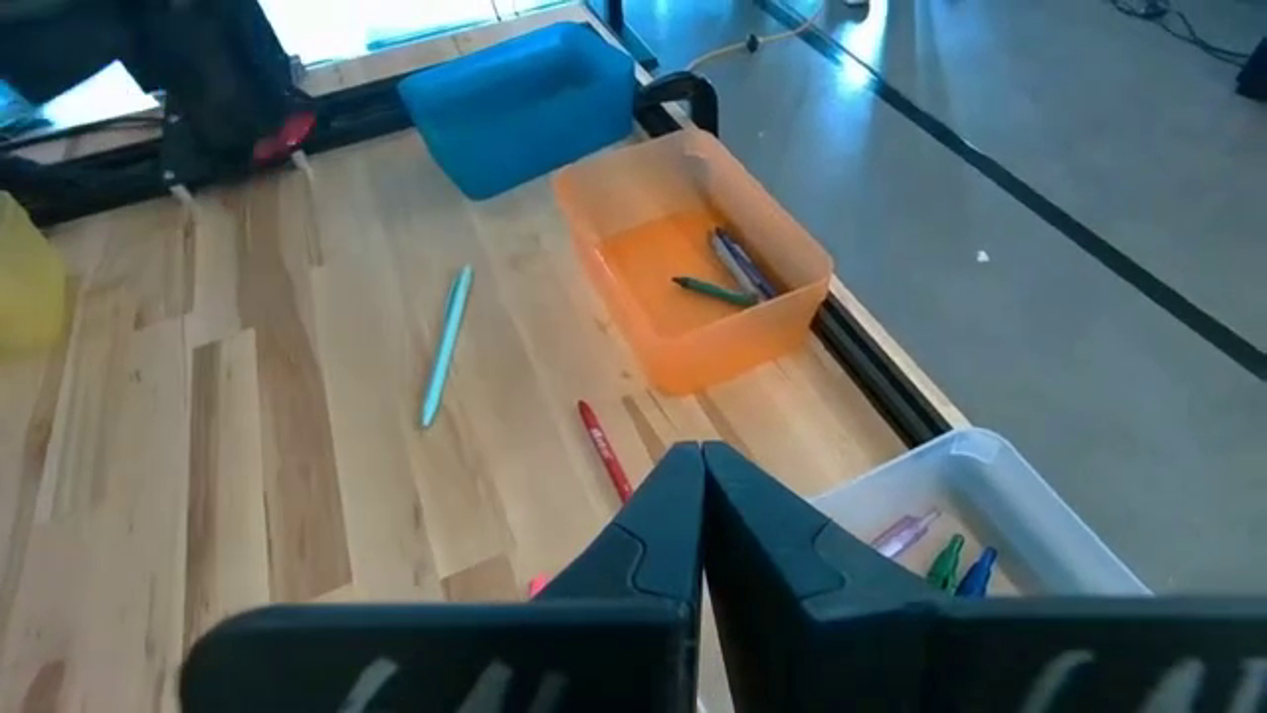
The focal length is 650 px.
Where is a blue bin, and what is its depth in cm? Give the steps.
Pixel: (529, 125)
Edge pixels: (428, 145), (630, 59)
Size in pixels = √((630 - 428)² + (145 - 59)²) = 220 px
Physical size ≈ 19.5 cm
Distance = focal length · physical size / size in pixels = 650 · 19.5 / 220 = 57.6 cm
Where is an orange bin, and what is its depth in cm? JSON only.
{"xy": [648, 195], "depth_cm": 51.0}
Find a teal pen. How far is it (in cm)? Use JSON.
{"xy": [460, 290], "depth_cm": 48.2}
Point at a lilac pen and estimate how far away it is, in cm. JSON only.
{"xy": [903, 533], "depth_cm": 34.3}
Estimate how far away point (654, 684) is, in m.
0.036
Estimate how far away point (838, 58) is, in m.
2.434
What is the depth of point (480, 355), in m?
0.447
